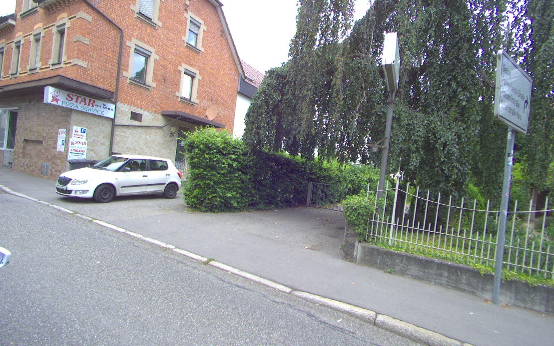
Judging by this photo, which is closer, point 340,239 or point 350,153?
point 340,239

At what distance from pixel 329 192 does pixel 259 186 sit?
4185 mm

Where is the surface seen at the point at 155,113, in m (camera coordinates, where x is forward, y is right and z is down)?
(14.83, -6.37, -3.38)

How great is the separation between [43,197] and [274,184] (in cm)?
790

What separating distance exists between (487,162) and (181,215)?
1024 centimetres

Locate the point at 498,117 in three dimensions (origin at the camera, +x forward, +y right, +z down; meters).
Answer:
(3.26, 2.52, -0.70)

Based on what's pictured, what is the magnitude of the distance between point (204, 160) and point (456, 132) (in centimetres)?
702

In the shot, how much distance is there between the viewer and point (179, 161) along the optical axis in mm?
16702

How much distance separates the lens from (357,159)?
1320cm

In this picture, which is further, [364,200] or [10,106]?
[10,106]

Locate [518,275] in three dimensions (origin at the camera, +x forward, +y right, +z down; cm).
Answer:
(426, 359, 137)

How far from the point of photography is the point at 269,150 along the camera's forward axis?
36.3ft

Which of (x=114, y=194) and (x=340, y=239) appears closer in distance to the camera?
(x=340, y=239)

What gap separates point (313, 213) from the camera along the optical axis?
464 inches

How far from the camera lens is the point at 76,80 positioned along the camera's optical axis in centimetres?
1163

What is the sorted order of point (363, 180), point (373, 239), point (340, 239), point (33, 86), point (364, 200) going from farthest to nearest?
point (33, 86), point (340, 239), point (363, 180), point (373, 239), point (364, 200)

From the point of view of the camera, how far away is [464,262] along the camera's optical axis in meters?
4.69

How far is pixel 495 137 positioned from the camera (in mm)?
8717

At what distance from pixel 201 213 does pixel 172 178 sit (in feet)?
9.49

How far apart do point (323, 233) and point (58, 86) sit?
11.5 meters

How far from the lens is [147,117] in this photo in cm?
1438

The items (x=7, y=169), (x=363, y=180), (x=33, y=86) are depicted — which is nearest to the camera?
(x=363, y=180)

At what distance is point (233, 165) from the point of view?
9.37m
